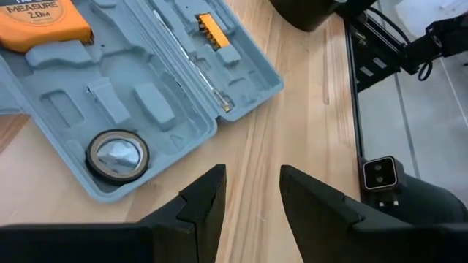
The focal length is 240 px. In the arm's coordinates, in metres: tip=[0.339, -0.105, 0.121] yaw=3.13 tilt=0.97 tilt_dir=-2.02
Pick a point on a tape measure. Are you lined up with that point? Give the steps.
Tape measure: pixel (39, 22)
Where the gripper would land if lowered vertically: (175, 213)
Offset right in the picture ≈ -0.131 m
Offset up in the picture ≈ 0.127 m
Picture right, in the arm's axes = (cos(yaw), sin(yaw)) = (cos(3.13), sin(3.13)) = (-1.000, 0.012)
Picture up, in the arm's axes = (-sin(yaw), cos(yaw)) = (-0.012, -1.000)
Move = offset right * picture right + offset up * picture up = -0.131 * (-1.000, 0.012) + 0.127 * (-0.012, -1.000) = (0.129, -0.129) m
Goal = tip + move = (0.339, -0.105) + (0.129, -0.129) = (0.468, -0.234) m
Length of the move = sqrt(0.129^2 + (-0.129)^2) = 0.182 m
Lined up (within 0.02 m)? 0.182 >= 0.02, so no
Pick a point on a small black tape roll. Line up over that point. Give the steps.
Small black tape roll: pixel (118, 178)
Where the gripper would land if lowered vertically: (175, 213)
Offset right in the picture ≈ -0.050 m
Offset up in the picture ≈ 0.019 m
Picture right, in the arm's axes = (cos(yaw), sin(yaw)) = (cos(3.13), sin(3.13)) = (-1.000, 0.012)
Picture up, in the arm's axes = (-sin(yaw), cos(yaw)) = (-0.012, -1.000)
Move = offset right * picture right + offset up * picture up = -0.050 * (-1.000, 0.012) + 0.019 * (-0.012, -1.000) = (0.050, -0.020) m
Goal = tip + move = (0.339, -0.105) + (0.050, -0.020) = (0.389, -0.125) m
Length of the move = sqrt(0.050^2 + (-0.020)^2) = 0.054 m
Lined up before moving (within 0.02 m)? 0.054 >= 0.02, so no
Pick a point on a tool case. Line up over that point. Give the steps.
Tool case: pixel (132, 82)
Where the gripper would land if lowered vertically: (175, 213)
Offset right in the picture ≈ -0.056 m
Offset up in the picture ≈ 0.112 m
Picture right, in the arm's axes = (cos(yaw), sin(yaw)) = (cos(3.13), sin(3.13)) = (-1.000, 0.012)
Picture up, in the arm's axes = (-sin(yaw), cos(yaw)) = (-0.012, -1.000)
Move = offset right * picture right + offset up * picture up = -0.056 * (-1.000, 0.012) + 0.112 * (-0.012, -1.000) = (0.055, -0.113) m
Goal = tip + move = (0.339, -0.105) + (0.055, -0.113) = (0.394, -0.218) m
Length of the move = sqrt(0.055^2 + (-0.113)^2) = 0.126 m
Lined up before moving (within 0.02 m)? 0.126 >= 0.02, so no
